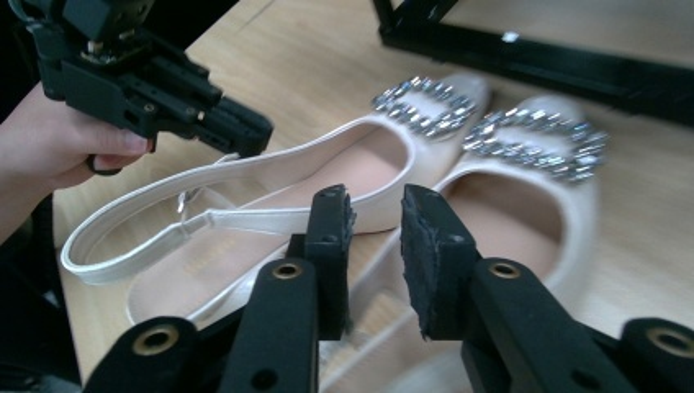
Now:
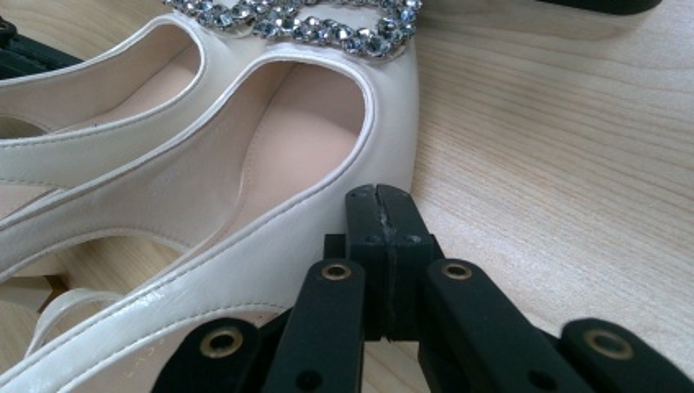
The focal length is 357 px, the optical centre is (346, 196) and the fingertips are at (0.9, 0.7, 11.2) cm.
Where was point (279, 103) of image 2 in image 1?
[461, 194]
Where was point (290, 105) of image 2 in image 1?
[472, 197]
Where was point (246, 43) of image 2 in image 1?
[442, 146]
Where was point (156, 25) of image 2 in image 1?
[362, 122]
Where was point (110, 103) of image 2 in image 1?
[311, 171]
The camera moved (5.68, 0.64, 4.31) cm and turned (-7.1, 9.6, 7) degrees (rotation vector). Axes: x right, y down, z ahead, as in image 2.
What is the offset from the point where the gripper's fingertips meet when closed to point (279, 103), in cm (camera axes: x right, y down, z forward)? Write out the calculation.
In image 1: (461, 194)
Lens distortion: small
Without the rotation = (461, 194) rotated by (7.1, -9.6, -7) degrees = (395, 140)
Parallax in x = 395 - 279 = 116 px
Pixels from centre = 395 - 346 = 49 px
Depth = (focal length * move right - pixels from centre * move ahead) / parallax = (357 * 5.68 - 49 * 4.31) / 116 = (2027.76 - 211.19) / 116 = 1816.57 / 116 = 15.7 cm
Right of the camera = (x - centre x) * depth / focal length = (279 - 346) * 15.7 / 357 = -2.9 cm
Down from the camera = (y - centre y) * depth / focal length = (103 - 196) * 15.7 / 357 = -4.1 cm
Offset = (right, down, depth) - fingertips = (-2.9, -4.1, 15.7) - (0.9, 0.7, 11.2) = (-3.8, -4.8, 4.5) cm
Between the fingers? no
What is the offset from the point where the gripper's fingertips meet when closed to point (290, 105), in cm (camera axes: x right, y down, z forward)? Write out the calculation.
In image 1: (472, 197)
Lens distortion: small
Without the rotation = (472, 197) rotated by (7.1, -9.6, -7) degrees = (405, 142)
Parallax in x = 405 - 290 = 115 px
Pixels from centre = 405 - 346 = 59 px
Depth = (focal length * move right - pixels from centre * move ahead) / parallax = (357 * 5.68 - 59 * 4.31) / 115 = (2027.76 - 254.29) / 115 = 1773.47 / 115 = 15.4 cm
Right of the camera = (x - centre x) * depth / focal length = (290 - 346) * 15.4 / 357 = -2.4 cm
Down from the camera = (y - centre y) * depth / focal length = (105 - 196) * 15.4 / 357 = -3.9 cm
Offset = (right, down, depth) - fingertips = (-2.4, -3.9, 15.4) - (0.9, 0.7, 11.2) = (-3.3, -4.6, 4.2) cm
Between the fingers? no
